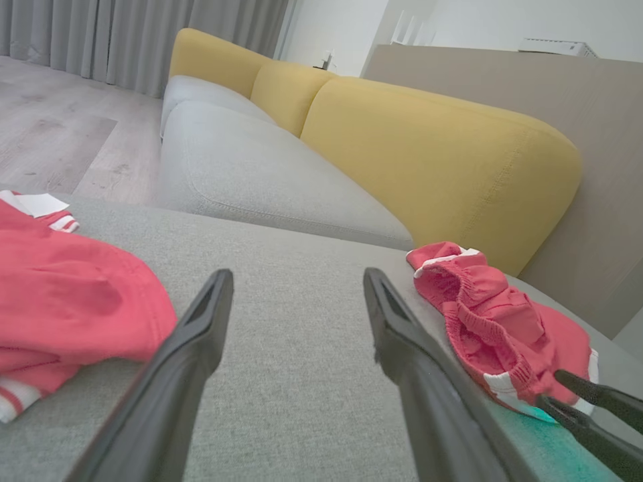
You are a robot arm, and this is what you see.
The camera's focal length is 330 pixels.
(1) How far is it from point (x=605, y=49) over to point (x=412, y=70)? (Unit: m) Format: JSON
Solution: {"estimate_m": 0.7}
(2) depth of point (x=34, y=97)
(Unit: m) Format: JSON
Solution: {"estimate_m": 1.8}
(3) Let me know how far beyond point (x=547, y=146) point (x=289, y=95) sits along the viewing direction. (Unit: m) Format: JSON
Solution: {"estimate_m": 1.1}
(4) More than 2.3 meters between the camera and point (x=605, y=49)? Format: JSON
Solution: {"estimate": false}
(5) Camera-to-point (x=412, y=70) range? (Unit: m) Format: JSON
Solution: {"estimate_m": 1.5}
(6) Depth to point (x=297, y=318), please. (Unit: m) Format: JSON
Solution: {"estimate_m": 0.3}
